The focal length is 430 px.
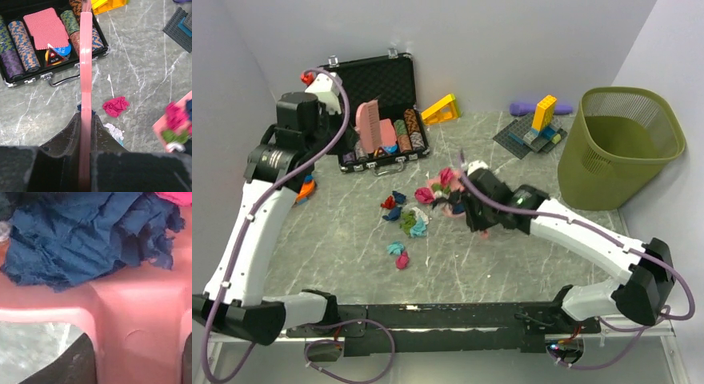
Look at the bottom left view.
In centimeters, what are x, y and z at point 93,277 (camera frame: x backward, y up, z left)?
(-11.8, 0.3, 0.0)

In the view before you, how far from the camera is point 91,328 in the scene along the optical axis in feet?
0.39

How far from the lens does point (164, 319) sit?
4.68 inches

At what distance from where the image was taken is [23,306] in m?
0.12

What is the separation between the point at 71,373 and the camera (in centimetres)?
10.2

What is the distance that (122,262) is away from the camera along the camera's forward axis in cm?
11.8

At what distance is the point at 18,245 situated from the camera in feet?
0.40

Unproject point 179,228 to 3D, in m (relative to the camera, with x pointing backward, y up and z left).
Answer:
(-0.119, 0.017, -0.024)

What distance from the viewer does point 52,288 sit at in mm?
123

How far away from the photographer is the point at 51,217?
0.11 m

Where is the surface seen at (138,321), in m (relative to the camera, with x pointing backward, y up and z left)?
(-0.120, -0.009, -0.012)

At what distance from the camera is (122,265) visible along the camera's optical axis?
4.82 inches

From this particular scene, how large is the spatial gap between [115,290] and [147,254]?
13 millimetres
